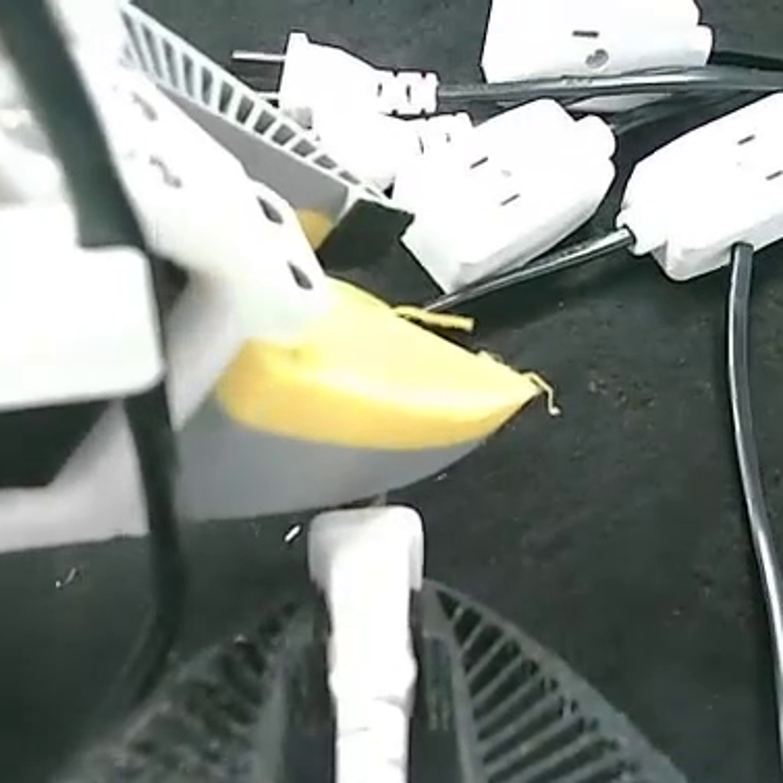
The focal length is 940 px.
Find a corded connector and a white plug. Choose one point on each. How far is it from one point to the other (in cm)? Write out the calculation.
Corded connector: at (364, 551), depth ≈ 12.3 cm
White plug: at (752, 177), depth ≈ 22.2 cm
Gap in the image plane ≈ 11.6 cm
Depth gap = 22.2 - 12.3 = 9.9 cm
Total distance = sqrt(gap in the image plane^2 + depth gap^2) = sqrt(11.6^2 + 9.9^2) = 15.3 cm
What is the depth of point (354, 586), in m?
0.121
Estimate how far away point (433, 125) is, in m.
0.226
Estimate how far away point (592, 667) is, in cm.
19.9
